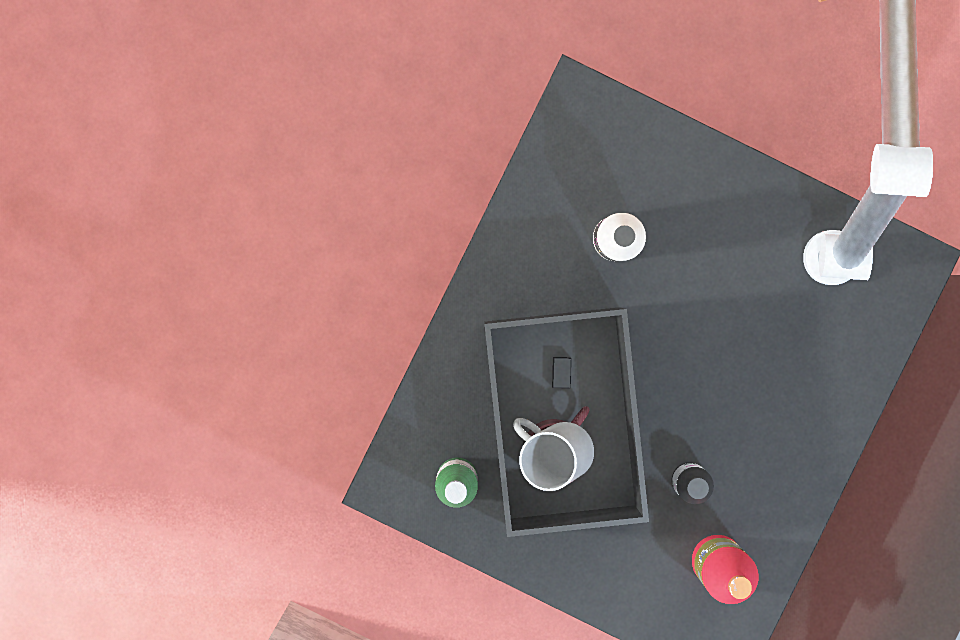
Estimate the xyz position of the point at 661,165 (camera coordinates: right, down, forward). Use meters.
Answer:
(0.267, -0.227, 3.414)

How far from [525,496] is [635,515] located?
20.5 centimetres

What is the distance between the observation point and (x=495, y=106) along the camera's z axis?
13.211 ft

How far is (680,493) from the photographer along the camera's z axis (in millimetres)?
3324

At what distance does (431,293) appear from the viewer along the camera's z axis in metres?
4.033

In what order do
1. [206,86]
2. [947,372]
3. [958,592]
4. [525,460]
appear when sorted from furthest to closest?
[206,86] > [947,372] > [525,460] > [958,592]

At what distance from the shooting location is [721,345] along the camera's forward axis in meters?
3.419

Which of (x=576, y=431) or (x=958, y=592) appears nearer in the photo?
(x=958, y=592)

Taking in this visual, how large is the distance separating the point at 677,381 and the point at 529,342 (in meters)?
0.225

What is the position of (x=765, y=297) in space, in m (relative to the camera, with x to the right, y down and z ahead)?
(0.420, -0.033, 3.418)

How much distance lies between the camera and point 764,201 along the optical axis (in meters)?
3.415

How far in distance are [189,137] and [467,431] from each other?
0.913 metres

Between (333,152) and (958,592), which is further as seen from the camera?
(333,152)

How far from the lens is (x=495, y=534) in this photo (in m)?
3.425

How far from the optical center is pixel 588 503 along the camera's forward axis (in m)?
3.421

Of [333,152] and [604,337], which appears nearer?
[604,337]

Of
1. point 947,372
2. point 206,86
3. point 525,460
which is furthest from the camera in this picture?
point 206,86

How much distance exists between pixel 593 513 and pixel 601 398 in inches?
6.79

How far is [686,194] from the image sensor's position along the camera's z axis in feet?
11.204

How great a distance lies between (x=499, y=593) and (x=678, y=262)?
0.879m

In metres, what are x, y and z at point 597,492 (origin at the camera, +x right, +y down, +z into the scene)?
(0.173, 0.254, 3.421)

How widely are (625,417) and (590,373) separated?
3.26 inches

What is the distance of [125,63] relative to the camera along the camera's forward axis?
402.5 centimetres
